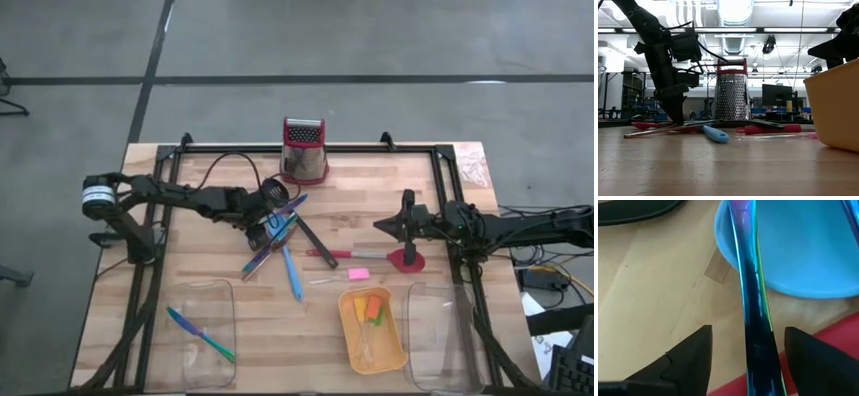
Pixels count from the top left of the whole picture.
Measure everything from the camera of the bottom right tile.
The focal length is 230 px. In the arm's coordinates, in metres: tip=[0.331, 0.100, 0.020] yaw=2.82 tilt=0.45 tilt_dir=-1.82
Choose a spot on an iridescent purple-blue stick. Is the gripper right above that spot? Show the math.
Iridescent purple-blue stick: pixel (749, 287)
Where the gripper would land: (749, 335)
Error right in the image ≈ 0.000 m
Error up in the image ≈ 0.023 m
Image right, in the arm's axes = (cos(yaw), sin(yaw)) = (cos(2.82), sin(2.82)) = (-0.949, 0.316)
Image up, in the arm's axes = (-sin(yaw), cos(yaw)) = (-0.316, -0.949)
Move = error right × image right + error up × image up = 0.000 × (-0.949, 0.316) + 0.023 × (-0.316, -0.949) = (-0.007, -0.022) m
Goal = tip + move = (0.331, 0.100) + (-0.007, -0.022) = (0.324, 0.078) m
Distance to move = √((-0.007)² + (-0.022)²) = 0.023 m
Lined up (within 0.02 m)? 0.023 ≥ 0.02, so no
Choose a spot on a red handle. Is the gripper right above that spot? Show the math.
Red handle: pixel (838, 336)
Where the gripper would land: (749, 335)
Error right in the image ≈ 0.043 m
Error up in the image ≈ 0.000 m
Image right, in the arm's axes = (cos(yaw), sin(yaw)) = (cos(2.82), sin(2.82)) = (-0.949, 0.316)
Image up, in the arm's axes = (-sin(yaw), cos(yaw)) = (-0.316, -0.949)
Move = error right × image right + error up × image up = 0.043 × (-0.949, 0.316) + 0.000 × (-0.316, -0.949) = (-0.041, 0.014) m
Goal = tip + move = (0.331, 0.100) + (-0.041, 0.014) = (0.290, 0.114) m
Distance to move = √((-0.041)² + 0.014²) = 0.043 m
Lined up (within 0.02 m)? 0.043 ≥ 0.02, so no
